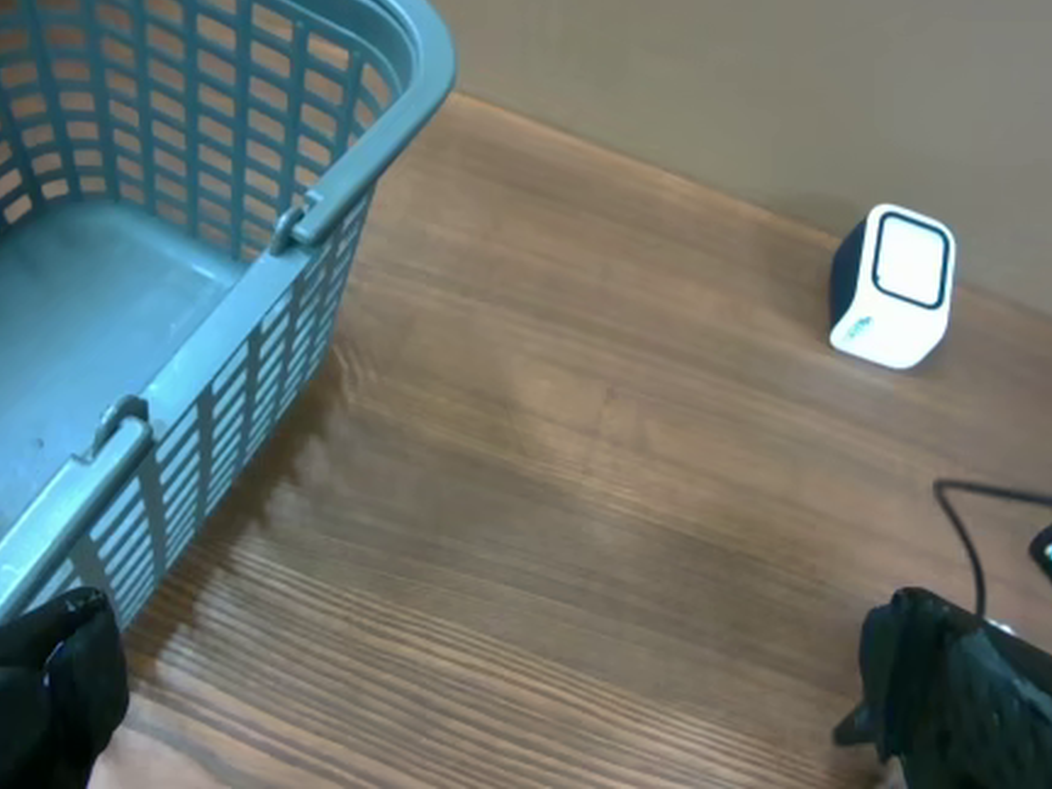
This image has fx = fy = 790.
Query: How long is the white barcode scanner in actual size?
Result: Probably 14.4cm.
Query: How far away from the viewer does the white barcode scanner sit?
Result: It's about 69.6cm away.
